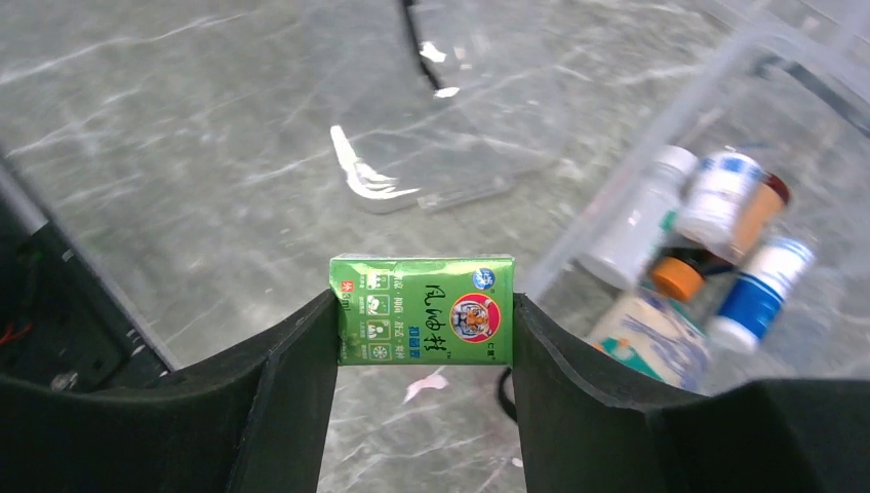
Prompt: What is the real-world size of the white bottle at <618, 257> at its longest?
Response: 10.4 cm

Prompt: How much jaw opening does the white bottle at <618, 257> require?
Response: 3.2 cm

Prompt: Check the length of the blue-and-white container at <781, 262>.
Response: 8.9 cm

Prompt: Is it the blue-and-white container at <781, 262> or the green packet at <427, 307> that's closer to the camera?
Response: The green packet

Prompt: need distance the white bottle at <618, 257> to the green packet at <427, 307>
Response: 18.9 cm

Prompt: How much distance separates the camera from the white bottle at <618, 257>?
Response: 28.3 cm

